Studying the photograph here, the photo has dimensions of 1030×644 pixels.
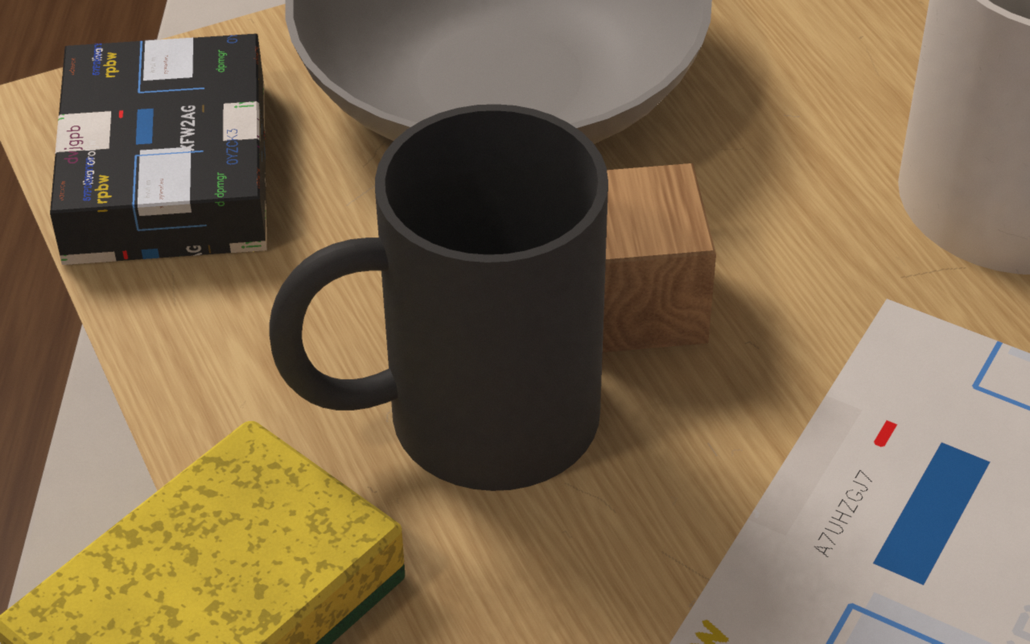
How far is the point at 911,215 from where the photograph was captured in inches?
28.79

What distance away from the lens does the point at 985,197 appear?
27.33 inches

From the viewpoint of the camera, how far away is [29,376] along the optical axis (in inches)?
61.76

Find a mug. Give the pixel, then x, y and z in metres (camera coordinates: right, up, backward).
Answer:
[474, 319], at (-0.012, 0.001, -0.591)

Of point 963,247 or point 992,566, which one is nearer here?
point 992,566

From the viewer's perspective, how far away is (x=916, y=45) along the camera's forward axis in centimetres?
80.0

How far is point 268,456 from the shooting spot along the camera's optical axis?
625 millimetres

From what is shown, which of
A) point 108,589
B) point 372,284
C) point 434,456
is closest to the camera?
point 108,589

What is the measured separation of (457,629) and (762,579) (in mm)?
94

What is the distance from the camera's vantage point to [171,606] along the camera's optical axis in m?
0.587

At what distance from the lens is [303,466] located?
622mm

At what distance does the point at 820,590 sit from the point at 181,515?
19.4 centimetres

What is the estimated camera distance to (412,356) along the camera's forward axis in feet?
2.026

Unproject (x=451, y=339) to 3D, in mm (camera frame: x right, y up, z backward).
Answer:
(-19, -5, -600)

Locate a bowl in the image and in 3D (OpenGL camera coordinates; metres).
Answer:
(498, 56), at (-0.006, 0.103, -0.791)

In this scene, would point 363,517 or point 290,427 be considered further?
point 290,427

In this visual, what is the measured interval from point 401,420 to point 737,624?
124 millimetres

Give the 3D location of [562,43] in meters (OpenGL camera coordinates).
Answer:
(0.018, 0.109, -0.796)

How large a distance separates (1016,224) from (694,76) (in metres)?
0.150
